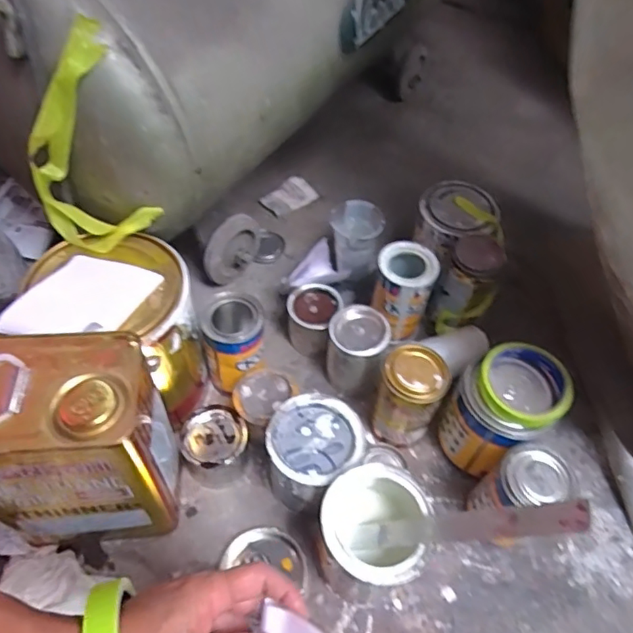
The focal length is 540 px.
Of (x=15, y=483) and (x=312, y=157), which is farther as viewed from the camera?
(x=312, y=157)

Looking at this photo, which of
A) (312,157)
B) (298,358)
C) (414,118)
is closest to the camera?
(298,358)

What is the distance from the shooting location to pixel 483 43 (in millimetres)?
1373

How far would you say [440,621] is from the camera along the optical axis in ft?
1.861

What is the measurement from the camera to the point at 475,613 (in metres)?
0.574

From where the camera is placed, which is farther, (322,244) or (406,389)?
(322,244)

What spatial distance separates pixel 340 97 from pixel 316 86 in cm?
47.1

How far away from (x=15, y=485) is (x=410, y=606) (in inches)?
16.13

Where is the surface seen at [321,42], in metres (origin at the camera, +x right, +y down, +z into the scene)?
(0.006, -0.318, 0.625)

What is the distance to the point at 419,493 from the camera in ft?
1.690

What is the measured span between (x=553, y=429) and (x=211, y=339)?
1.524 feet

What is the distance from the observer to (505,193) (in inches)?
40.09

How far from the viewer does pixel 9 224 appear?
863 millimetres

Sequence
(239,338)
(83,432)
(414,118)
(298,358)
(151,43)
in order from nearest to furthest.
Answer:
1. (83,432)
2. (151,43)
3. (239,338)
4. (298,358)
5. (414,118)

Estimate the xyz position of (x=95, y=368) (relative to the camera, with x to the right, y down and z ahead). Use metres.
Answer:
(-0.182, 0.043, 0.445)

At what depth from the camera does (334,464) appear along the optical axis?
1.796 feet

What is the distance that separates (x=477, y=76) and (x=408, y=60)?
283 mm

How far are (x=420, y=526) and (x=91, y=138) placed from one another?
0.467m

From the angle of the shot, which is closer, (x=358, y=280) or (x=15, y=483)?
(x=15, y=483)

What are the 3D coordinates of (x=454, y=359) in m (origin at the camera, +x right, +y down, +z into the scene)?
(0.178, 0.056, 0.696)

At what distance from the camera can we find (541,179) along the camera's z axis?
102.1 centimetres

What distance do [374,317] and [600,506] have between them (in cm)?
35.7

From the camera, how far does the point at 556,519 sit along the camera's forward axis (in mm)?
396
